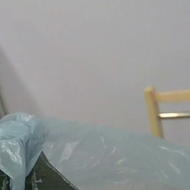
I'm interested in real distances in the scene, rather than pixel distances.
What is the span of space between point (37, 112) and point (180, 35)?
0.478 m

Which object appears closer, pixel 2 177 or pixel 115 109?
pixel 2 177

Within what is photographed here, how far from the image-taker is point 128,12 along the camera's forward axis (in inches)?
29.62

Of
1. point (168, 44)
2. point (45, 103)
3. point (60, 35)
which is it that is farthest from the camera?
point (45, 103)

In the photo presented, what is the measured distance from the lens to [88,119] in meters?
0.920

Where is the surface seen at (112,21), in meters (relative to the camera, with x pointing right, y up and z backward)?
(0.036, 0.167, -0.778)

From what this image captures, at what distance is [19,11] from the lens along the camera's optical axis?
892 millimetres

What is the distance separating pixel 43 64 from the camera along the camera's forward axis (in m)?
0.920

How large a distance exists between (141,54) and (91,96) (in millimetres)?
181

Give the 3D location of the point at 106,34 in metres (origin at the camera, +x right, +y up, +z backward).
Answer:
(0.023, 0.141, -0.797)

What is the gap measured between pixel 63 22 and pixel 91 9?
8.9cm

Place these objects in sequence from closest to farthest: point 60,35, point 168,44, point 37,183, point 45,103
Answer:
point 37,183, point 168,44, point 60,35, point 45,103

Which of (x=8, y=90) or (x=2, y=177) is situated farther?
(x=8, y=90)

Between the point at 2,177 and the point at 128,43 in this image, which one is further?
the point at 128,43

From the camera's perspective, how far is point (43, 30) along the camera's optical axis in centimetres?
87.6

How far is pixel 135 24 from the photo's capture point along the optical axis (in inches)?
29.71

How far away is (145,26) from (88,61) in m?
0.171

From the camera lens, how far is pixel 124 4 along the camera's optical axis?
0.751 meters

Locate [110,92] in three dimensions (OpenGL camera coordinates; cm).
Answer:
(3.5, 0.7, -85.3)

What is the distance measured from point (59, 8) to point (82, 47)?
0.115 m

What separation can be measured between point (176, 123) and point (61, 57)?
327 mm

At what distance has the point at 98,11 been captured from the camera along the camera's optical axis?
78.5 centimetres

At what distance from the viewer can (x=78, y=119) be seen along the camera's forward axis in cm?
93.6
